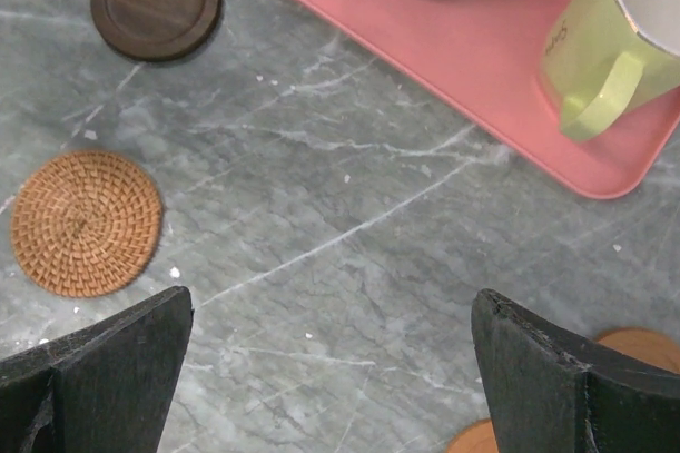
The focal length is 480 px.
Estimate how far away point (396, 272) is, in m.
0.324
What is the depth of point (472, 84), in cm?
33.6
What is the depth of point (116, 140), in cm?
32.8
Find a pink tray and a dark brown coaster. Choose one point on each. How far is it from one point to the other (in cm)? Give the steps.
Pink tray: at (460, 36), depth ≈ 33.9 cm
Dark brown coaster: at (155, 10), depth ≈ 33.3 cm
Offset in the image plane ≈ 21.4 cm
Depth offset = 33.9 - 33.3 = 0.6 cm
Distance = √(offset in the image plane² + depth offset²) = √(21.4² + 0.6²) = 21.4 cm
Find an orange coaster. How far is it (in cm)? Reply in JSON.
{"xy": [643, 344], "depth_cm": 31.8}
